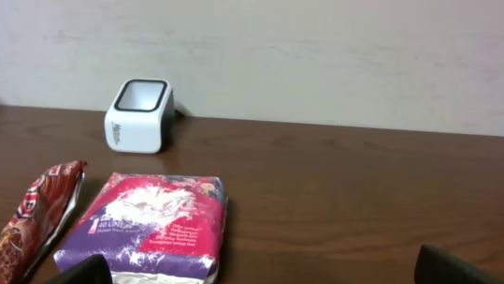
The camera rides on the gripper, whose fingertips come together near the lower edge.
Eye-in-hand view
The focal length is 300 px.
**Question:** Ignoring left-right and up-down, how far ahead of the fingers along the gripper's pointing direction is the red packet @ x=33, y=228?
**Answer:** 0.159 meters

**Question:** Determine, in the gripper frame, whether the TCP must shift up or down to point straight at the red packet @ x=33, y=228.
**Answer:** Down

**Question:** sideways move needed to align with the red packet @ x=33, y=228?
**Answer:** Left by 0.209 meters

